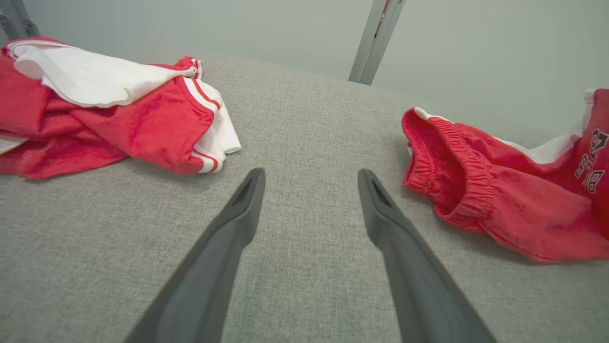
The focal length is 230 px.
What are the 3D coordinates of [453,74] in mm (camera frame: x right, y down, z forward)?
(429, -258, 653)

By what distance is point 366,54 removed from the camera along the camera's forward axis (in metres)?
0.641

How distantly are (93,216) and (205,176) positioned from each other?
73 millimetres

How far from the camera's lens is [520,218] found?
15.7 cm

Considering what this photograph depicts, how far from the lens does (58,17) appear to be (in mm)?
629

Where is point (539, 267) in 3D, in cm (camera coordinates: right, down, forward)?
(19.0, 8.4, 17.6)

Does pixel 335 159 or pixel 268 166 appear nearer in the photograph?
pixel 268 166

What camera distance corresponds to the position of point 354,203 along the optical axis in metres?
0.187

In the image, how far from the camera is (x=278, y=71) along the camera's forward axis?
14.15 inches

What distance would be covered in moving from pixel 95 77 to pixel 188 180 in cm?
11.4

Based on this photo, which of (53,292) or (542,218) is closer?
(53,292)

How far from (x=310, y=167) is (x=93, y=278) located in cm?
16.0

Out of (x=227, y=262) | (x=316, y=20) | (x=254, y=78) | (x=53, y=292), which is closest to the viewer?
(x=227, y=262)

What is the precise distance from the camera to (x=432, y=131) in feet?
0.678

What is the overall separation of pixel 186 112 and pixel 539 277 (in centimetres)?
30.7

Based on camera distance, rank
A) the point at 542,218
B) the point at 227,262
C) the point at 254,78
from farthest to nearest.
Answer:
the point at 254,78 → the point at 542,218 → the point at 227,262

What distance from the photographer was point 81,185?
156 mm

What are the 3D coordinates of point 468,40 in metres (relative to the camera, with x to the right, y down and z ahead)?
(0.432, -0.325, 0.592)

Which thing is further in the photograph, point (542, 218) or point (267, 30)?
point (267, 30)

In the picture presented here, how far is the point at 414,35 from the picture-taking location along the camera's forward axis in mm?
599

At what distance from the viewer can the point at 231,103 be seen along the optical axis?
10.10 inches

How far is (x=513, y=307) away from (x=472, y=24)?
677 millimetres

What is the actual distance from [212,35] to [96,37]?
369 mm
